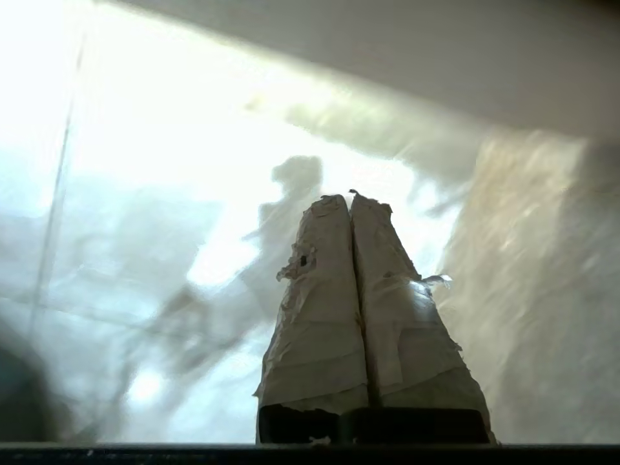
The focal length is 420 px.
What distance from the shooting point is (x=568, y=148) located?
0.399m

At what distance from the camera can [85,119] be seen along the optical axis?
0.525 metres

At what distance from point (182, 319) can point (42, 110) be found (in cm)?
32.7

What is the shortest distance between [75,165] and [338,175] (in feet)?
1.127

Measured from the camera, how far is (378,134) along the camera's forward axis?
553mm

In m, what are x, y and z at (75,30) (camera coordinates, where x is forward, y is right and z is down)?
(0.496, -0.280, -0.241)

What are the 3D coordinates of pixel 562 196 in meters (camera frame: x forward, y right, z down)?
(0.390, 0.239, -0.035)

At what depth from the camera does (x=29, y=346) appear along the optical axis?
59.6 cm

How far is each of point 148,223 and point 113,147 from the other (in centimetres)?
10.8

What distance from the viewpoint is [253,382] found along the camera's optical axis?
642 mm

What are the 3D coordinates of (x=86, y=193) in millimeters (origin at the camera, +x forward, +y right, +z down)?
(550, -295, -52)

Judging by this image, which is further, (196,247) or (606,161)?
(196,247)

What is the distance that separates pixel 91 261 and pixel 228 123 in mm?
271

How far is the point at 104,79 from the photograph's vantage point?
20.24 inches

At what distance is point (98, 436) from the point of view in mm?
647

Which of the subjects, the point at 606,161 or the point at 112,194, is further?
the point at 112,194

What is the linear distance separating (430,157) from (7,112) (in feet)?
1.765

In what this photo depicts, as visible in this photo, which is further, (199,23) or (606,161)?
(199,23)

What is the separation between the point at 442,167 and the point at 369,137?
0.109 meters

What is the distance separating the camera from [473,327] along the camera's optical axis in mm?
477

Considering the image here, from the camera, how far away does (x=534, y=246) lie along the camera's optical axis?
41.2 cm
